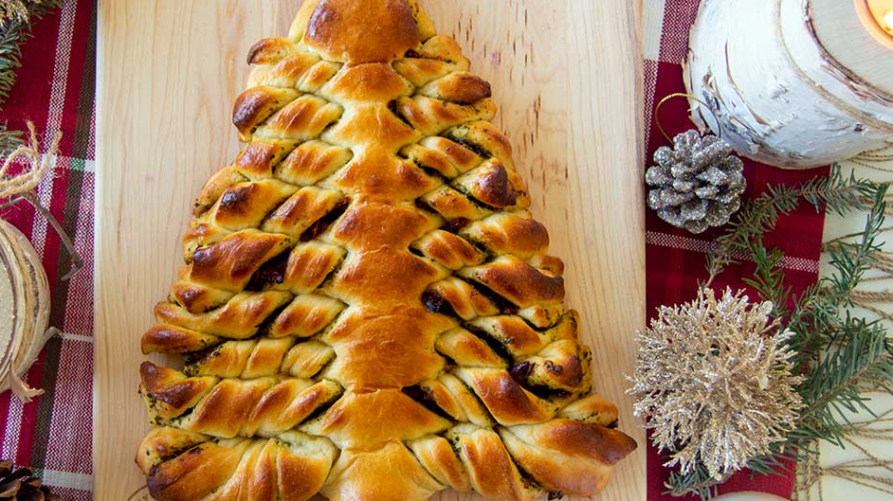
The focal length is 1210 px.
range to the gold glitter ball ornament at (715, 382): 0.647 m
the golden brown crust camera depth: 0.645 m
the evergreen sprig at (816, 317) depth value: 0.717 m
the surface at (660, 34) compared to the surface at (353, 324), nearer: the surface at (353, 324)
